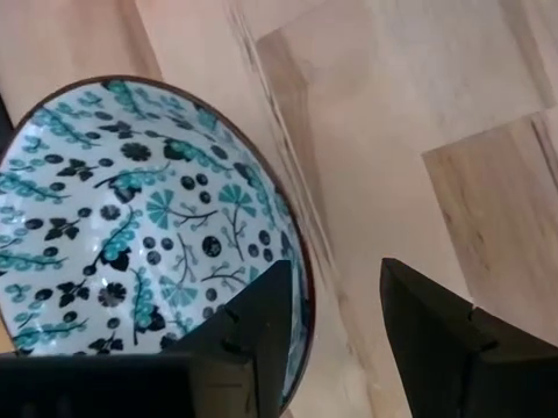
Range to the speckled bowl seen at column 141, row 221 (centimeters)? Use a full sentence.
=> Looking through the camera, the speckled bowl seen at column 141, row 221 is about 15.7 cm away.
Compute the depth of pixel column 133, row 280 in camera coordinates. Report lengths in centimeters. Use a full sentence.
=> The z-distance from the camera to pixel column 133, row 280 is 16.1 cm.
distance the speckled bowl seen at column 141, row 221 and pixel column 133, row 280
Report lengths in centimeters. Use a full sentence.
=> The speckled bowl seen at column 141, row 221 and pixel column 133, row 280 sit about 2.5 cm from each other.
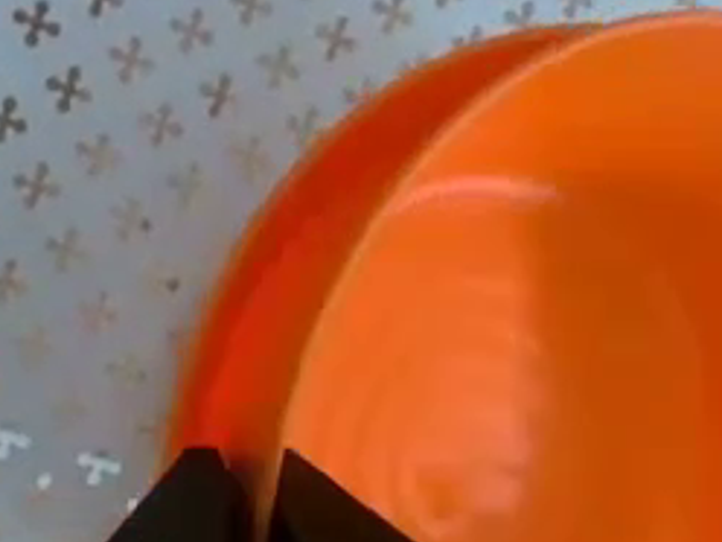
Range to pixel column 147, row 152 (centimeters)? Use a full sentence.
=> Looking through the camera, pixel column 147, row 152 is about 15.1 cm away.
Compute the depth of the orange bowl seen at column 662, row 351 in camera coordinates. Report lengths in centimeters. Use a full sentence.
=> The z-distance from the camera to the orange bowl seen at column 662, row 351 is 16.7 cm.
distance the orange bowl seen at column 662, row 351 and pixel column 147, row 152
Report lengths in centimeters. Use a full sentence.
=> The orange bowl seen at column 662, row 351 and pixel column 147, row 152 sit about 9.0 cm from each other.
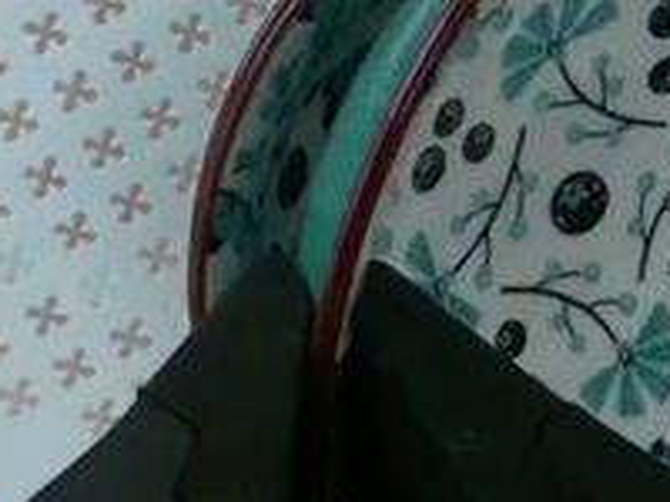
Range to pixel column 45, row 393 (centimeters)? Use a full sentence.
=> Looking through the camera, pixel column 45, row 393 is about 18.8 cm away.
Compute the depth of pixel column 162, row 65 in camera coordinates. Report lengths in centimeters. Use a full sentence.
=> The z-distance from the camera to pixel column 162, row 65 is 18.2 cm.
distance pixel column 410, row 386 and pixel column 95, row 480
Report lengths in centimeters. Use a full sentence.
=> Pixel column 410, row 386 and pixel column 95, row 480 sit about 2.6 cm from each other.
